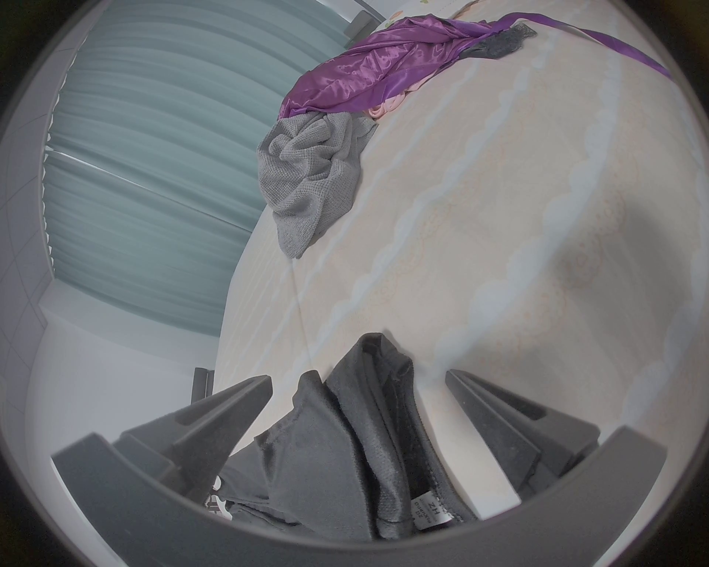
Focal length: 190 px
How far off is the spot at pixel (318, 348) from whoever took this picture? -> Looks like 169 millimetres.
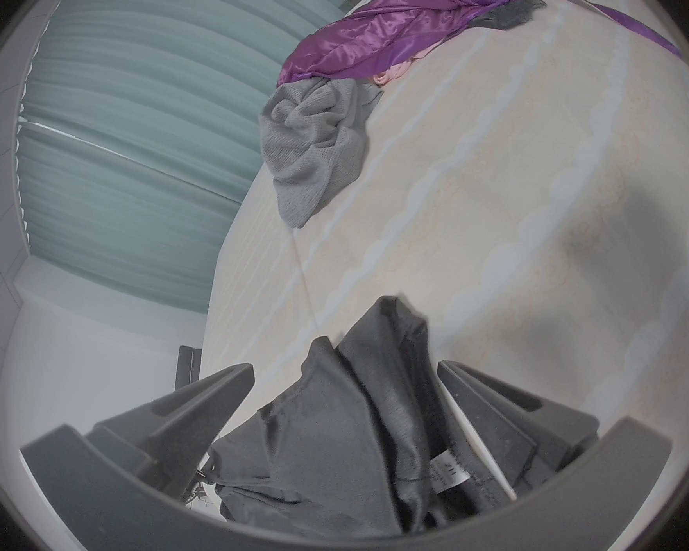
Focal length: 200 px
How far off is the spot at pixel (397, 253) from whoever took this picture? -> Looks like 142 millimetres.
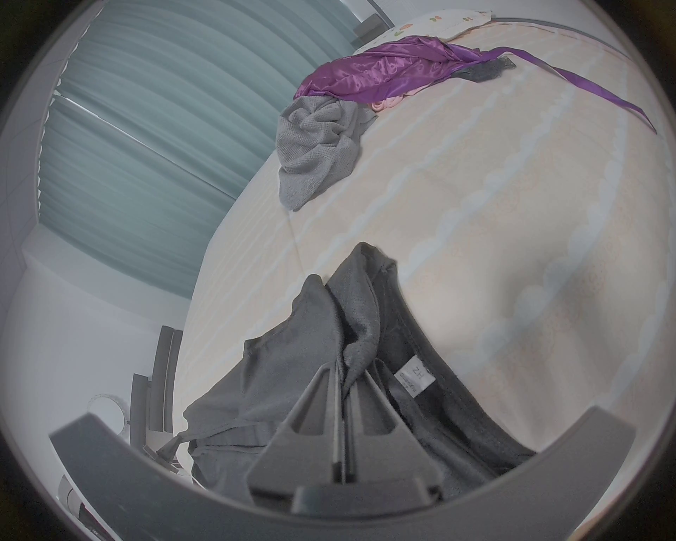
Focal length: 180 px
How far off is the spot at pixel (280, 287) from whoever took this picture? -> Looks like 240 millimetres.
